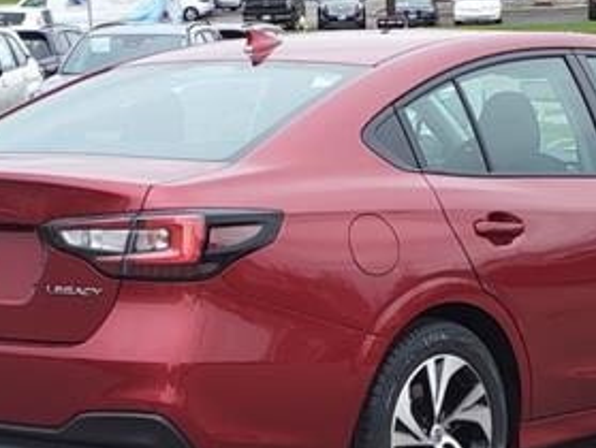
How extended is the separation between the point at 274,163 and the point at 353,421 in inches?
31.6

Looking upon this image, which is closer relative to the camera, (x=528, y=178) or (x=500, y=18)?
(x=528, y=178)

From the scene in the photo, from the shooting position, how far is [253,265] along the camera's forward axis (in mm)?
4962

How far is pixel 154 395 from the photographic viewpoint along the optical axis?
4.83 metres

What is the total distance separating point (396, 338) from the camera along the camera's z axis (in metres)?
5.28

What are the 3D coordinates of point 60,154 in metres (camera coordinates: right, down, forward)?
(-0.74, -0.22, 5.51)

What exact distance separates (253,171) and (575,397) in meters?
1.50

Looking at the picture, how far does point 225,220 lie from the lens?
4941mm

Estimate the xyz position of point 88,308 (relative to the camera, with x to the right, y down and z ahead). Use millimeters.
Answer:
(-592, 239, 4948)

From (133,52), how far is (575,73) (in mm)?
15659

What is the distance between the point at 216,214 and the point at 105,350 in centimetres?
49

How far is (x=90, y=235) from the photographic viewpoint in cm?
494

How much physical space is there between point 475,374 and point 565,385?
18.1 inches

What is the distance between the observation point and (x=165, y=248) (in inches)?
192

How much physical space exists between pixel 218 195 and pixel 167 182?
5.9 inches

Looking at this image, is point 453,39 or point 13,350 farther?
point 453,39

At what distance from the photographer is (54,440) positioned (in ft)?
16.3

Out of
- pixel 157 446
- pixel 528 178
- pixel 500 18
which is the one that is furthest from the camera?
pixel 500 18

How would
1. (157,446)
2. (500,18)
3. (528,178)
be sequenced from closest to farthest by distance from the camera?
1. (157,446)
2. (528,178)
3. (500,18)

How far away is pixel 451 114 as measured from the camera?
5784 mm

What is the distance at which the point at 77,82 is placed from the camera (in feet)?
21.2

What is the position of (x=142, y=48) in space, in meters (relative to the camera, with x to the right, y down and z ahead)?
(-1.90, -2.15, 21.53)
